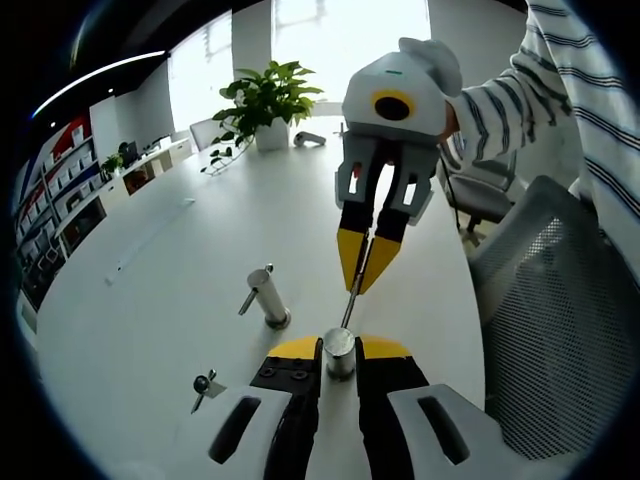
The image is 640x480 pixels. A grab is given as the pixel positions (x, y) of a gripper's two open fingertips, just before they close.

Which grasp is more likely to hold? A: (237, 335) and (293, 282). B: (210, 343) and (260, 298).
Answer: A

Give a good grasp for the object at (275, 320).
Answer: [[239, 330], [291, 286]]

